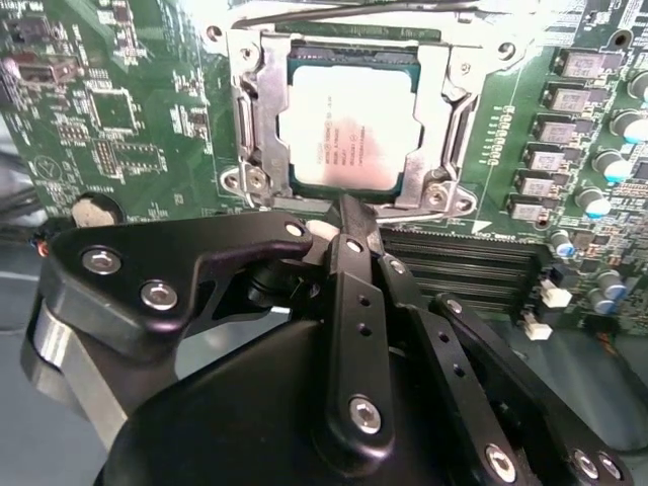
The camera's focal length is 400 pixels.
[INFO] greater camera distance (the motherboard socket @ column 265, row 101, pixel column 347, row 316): motherboard socket @ column 265, row 101
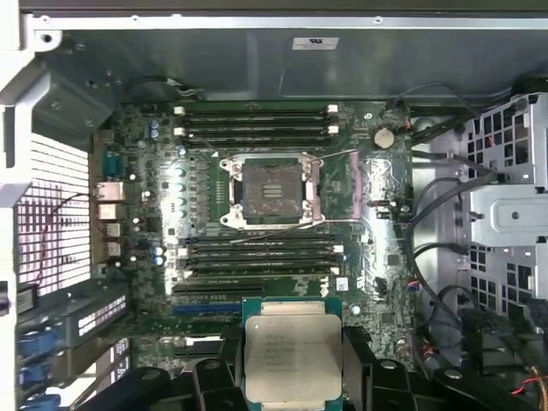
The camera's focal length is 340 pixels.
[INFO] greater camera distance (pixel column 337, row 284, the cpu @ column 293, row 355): pixel column 337, row 284
